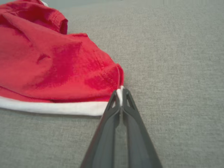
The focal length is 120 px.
In terms of distance to the camera, between the surface at (44, 111) and the surface at (102, 126) the larger belongs to the surface at (44, 111).
In terms of distance to the camera, between the surface at (42, 27) and the surface at (78, 97) the larger belongs to the surface at (42, 27).
In terms of distance to the camera, between the surface at (111, 109) and the garment at (37, 60) the larger belongs to the garment at (37, 60).
